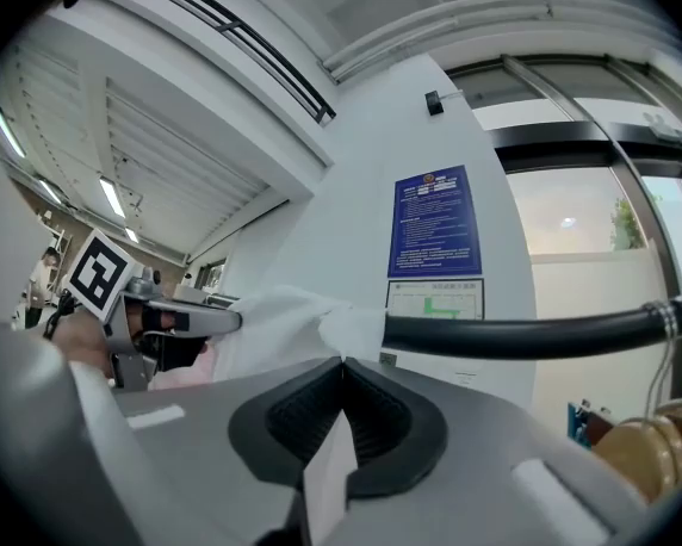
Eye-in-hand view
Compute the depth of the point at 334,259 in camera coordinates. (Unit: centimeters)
81.4 centimeters.
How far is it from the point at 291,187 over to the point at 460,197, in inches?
40.5 inches.
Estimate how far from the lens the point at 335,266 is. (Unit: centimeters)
79.2 centimeters.
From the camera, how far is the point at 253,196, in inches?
67.8 inches.
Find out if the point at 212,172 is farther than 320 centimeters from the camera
Nope.
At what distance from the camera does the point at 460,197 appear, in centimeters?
52.2 centimeters.
